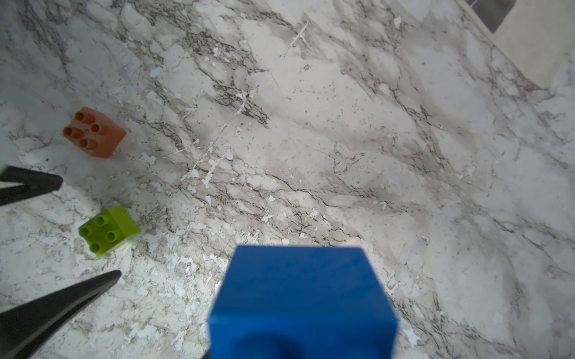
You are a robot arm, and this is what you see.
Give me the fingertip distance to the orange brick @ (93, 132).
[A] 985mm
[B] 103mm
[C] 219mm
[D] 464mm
C
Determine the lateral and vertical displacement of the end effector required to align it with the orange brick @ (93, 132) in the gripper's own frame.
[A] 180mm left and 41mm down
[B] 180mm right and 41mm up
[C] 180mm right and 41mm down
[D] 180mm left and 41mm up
D
